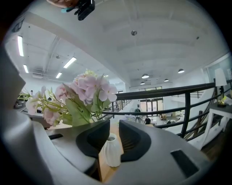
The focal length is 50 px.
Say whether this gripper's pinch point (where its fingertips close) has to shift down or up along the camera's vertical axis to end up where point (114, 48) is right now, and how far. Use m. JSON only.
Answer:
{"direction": "up", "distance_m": 2.290}

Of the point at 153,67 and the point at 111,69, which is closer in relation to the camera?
the point at 111,69

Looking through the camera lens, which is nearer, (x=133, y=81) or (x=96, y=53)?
(x=96, y=53)

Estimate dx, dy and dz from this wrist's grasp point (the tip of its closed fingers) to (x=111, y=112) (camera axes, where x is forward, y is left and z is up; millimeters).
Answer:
(572, 49, -210)

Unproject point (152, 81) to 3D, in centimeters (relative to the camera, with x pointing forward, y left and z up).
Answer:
(494.4, -364.9, 113.4)

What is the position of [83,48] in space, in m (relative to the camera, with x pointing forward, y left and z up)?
(0.952, 0.753, 1.011)

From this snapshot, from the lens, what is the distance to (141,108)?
19.057 feet

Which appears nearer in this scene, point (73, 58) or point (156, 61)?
point (73, 58)

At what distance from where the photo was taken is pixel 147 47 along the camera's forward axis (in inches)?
90.77

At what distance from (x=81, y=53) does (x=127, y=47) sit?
2.51m

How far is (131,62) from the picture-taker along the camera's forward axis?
3719 millimetres

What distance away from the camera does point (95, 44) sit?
1104 mm

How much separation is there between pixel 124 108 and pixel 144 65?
3867mm

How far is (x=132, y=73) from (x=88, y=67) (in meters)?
4.28

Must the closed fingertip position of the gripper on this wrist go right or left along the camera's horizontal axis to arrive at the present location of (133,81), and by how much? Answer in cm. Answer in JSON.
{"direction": "right", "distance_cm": 189.6}

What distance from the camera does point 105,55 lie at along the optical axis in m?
1.60

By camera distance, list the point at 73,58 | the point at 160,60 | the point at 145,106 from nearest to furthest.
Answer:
the point at 73,58 → the point at 160,60 → the point at 145,106

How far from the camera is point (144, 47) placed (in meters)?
2.33

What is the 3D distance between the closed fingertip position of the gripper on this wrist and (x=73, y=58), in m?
2.94

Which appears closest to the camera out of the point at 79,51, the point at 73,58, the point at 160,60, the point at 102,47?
the point at 102,47

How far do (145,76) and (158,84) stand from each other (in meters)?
2.72

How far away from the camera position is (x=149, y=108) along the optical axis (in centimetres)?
533.8

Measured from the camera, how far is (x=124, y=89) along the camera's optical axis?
5.09 m

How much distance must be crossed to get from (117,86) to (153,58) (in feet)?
13.08

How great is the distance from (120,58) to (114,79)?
2405mm

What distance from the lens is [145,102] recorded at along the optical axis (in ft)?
18.87

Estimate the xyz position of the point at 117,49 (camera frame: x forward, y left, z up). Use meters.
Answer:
(2.559, -0.099, 2.368)
